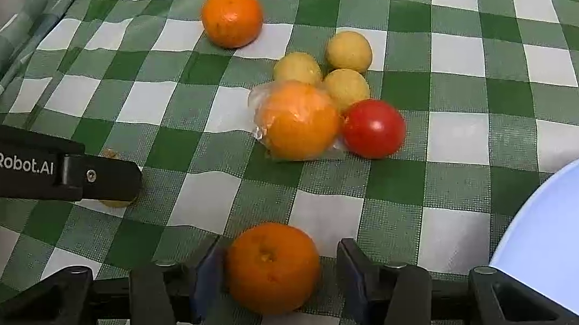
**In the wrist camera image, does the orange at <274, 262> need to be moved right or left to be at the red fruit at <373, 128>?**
right

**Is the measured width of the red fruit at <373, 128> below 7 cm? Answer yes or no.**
Yes.

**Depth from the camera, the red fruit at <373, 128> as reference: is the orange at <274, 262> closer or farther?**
closer

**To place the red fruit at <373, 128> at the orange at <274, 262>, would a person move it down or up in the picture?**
down

